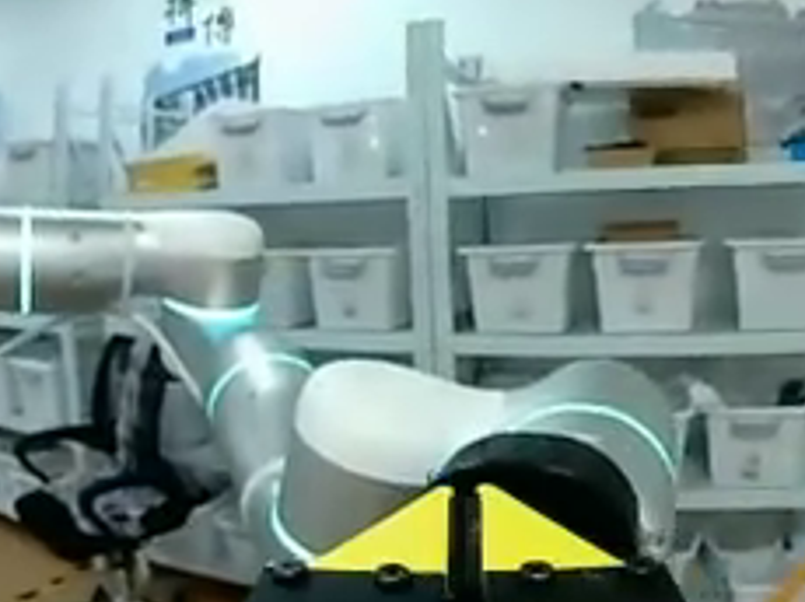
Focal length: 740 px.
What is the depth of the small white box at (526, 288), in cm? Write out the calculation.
Real size ≈ 25.2 cm
Edges: (470, 288), (568, 288)
Size in pixels = 568 - 470 = 98 px
Depth = focal length × real size / size in pixels = 740 × 25.2 / 98 = 190.3 cm
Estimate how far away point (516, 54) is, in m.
2.40
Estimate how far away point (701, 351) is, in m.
1.75
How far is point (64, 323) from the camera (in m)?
2.32
